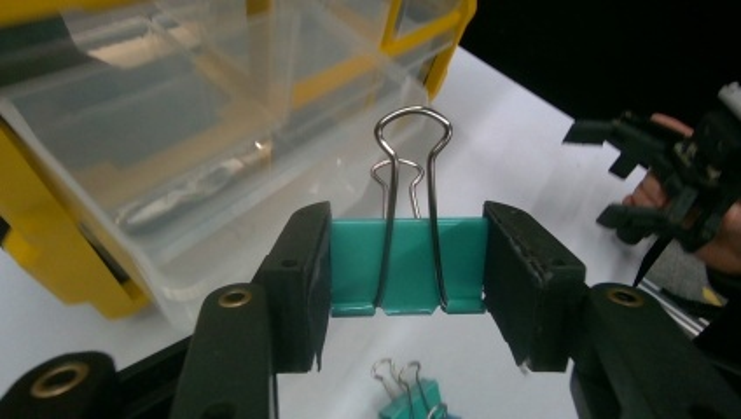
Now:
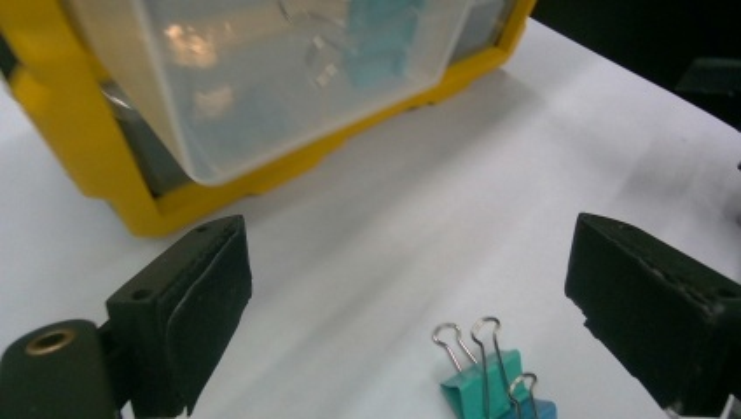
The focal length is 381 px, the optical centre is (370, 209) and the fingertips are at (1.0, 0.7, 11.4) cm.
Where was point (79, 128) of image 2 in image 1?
[63, 264]
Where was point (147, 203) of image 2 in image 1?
[119, 292]
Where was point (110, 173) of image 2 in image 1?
[90, 284]
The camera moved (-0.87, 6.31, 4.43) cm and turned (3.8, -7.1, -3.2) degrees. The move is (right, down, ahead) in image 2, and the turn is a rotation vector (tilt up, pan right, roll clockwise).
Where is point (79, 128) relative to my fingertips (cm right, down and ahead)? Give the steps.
Match in image 1: (63, 264)
Lens distortion: small
With the camera's turn undone = (63, 264) rotated by (-3.8, 7.1, 3.2) degrees = (129, 269)
Disparity in y = 269 - 128 = 141 px
Pixels from centre = 269 - 209 = 60 px
Depth = (focal length · move down - pixels from centre · move ahead) / disparity = (381 · 6.31 - 60 · 4.43) / 141 = (2404.11 - 265.8) / 141 = 2138.31 / 141 = 15.2 cm
Right of the camera ≈ -11.8 cm
Down from the camera ≈ -3.3 cm
From the fingertips = (right, down, depth) - fingertips = (-11.8, -3.3, 15.2) - (1.0, 0.7, 11.4) = (-12.8, -4.0, 3.8) cm
Between the fingers? no
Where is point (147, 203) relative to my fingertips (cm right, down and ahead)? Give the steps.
Match in image 1: (119, 292)
Lens distortion: small
With the camera's turn undone = (119, 292) rotated by (-3.8, 7.1, 3.2) degrees = (174, 300)
Disparity in y = 300 - 203 = 97 px
Pixels from centre = 300 - 209 = 91 px
Depth = (focal length · move down - pixels from centre · move ahead) / disparity = (381 · 6.31 - 91 · 4.43) / 97 = (2404.11 - 403.13) / 97 = 2000.98 / 97 = 20.6 cm
Right of the camera ≈ -12.2 cm
Down from the camera ≈ -0.4 cm
From the fingertips = (right, down, depth) - fingertips = (-12.2, -0.4, 20.6) - (1.0, 0.7, 11.4) = (-13.2, -1.1, 9.2) cm
Between the fingers? no
